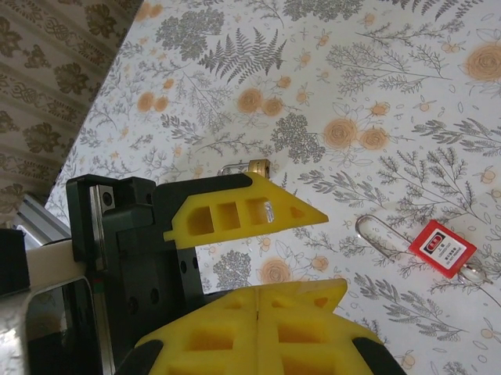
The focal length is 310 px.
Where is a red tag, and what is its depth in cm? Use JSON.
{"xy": [441, 248], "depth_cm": 29.3}
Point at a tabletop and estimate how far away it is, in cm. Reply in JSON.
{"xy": [408, 69], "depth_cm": 36.6}
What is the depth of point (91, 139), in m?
0.60
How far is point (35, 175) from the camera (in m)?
0.66
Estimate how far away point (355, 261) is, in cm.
34.2
